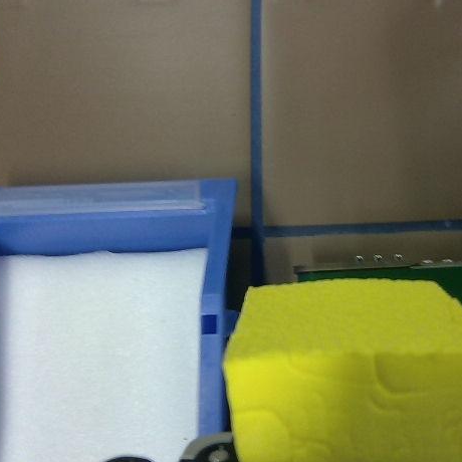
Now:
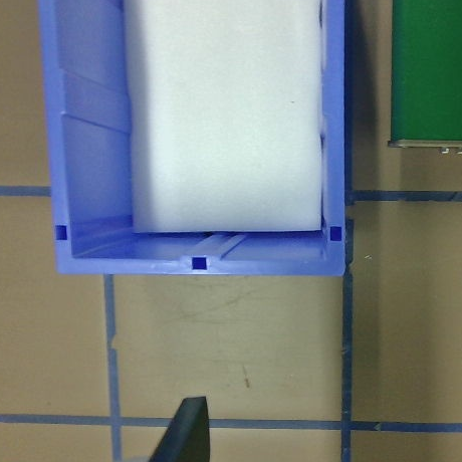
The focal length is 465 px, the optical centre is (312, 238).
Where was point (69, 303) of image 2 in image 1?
out of view
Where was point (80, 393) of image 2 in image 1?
out of view
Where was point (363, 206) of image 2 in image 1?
out of view
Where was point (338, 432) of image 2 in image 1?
out of view
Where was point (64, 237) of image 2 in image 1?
out of view
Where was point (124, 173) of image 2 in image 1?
out of view
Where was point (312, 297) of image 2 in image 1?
out of view
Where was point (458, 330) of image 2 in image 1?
out of view
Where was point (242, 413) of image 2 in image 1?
out of view
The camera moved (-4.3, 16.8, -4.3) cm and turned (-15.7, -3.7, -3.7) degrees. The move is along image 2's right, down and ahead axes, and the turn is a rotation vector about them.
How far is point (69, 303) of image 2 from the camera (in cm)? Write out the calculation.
In image 1: out of view, so can't triangulate
Depth ≈ 47.5 cm
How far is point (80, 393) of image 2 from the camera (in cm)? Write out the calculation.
In image 1: out of view, so can't triangulate
Depth ≈ 48.8 cm
